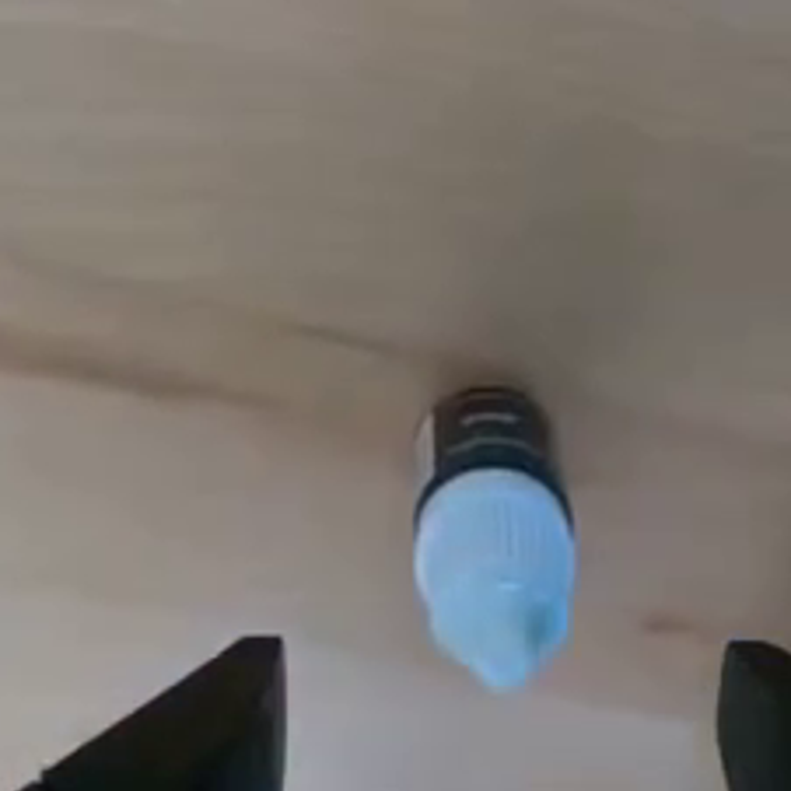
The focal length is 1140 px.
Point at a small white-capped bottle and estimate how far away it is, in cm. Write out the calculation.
Pixel: (495, 526)
Edges: (418, 539), (572, 539)
Span in the image = 572 - 418 = 154 px
Physical span ≈ 1.7 cm
Depth = focal length × physical span / span in the image = 1140 × 1.7 / 154 = 12.6 cm
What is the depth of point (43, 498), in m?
0.157
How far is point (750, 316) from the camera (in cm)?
14.3
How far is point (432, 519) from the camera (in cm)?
12.6
